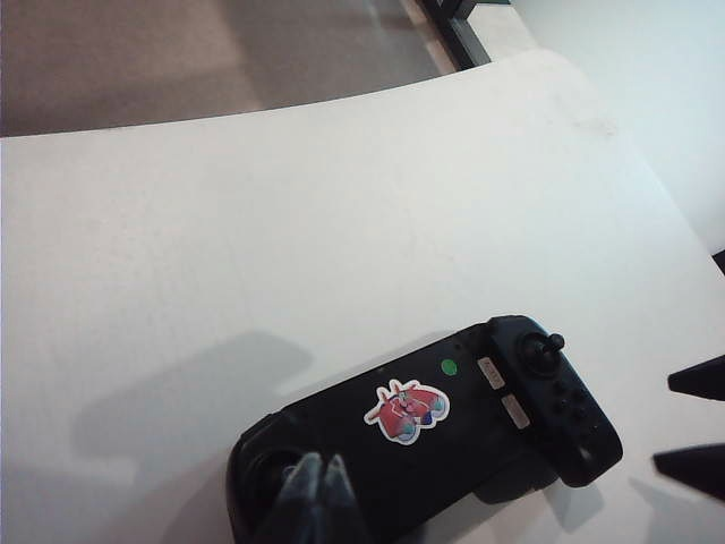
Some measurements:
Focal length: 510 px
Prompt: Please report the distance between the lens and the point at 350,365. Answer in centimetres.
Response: around 31.0 centimetres

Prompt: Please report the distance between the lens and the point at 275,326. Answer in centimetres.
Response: around 30.3 centimetres

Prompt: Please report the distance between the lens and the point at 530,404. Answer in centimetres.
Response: around 29.9 centimetres

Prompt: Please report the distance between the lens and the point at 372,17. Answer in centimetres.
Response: around 152.9 centimetres

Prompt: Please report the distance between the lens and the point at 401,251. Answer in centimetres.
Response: around 36.3 centimetres

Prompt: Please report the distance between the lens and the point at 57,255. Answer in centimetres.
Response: around 26.9 centimetres

